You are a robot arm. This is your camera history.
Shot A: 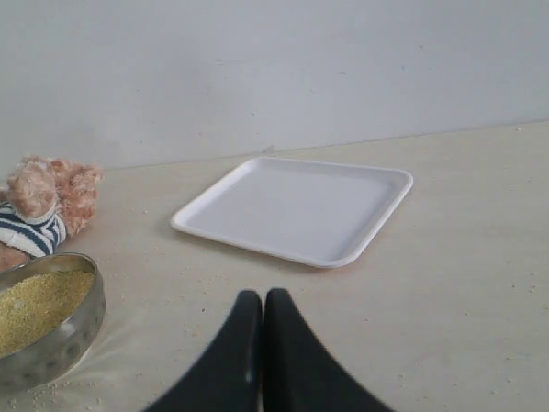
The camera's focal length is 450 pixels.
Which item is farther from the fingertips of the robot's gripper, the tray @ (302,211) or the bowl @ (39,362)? the tray
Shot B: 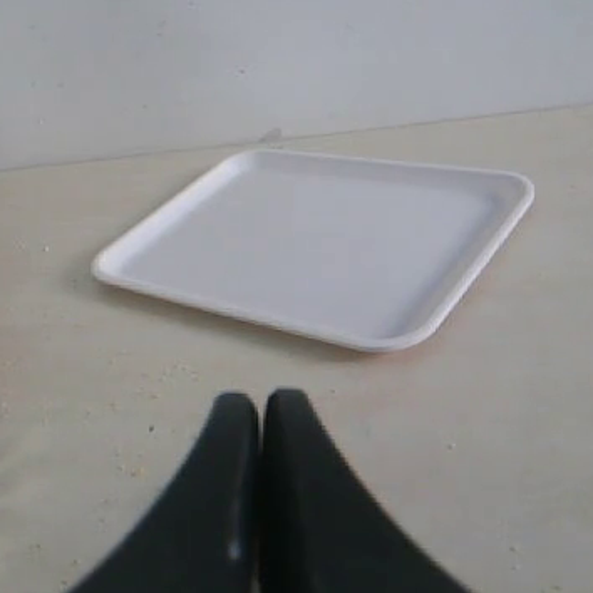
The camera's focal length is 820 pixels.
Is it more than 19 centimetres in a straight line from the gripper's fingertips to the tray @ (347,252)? yes
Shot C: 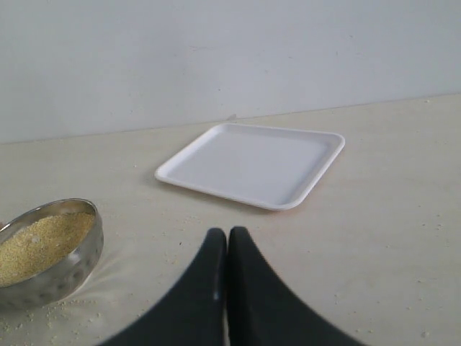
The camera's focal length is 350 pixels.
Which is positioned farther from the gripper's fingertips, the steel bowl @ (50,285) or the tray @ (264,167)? the tray
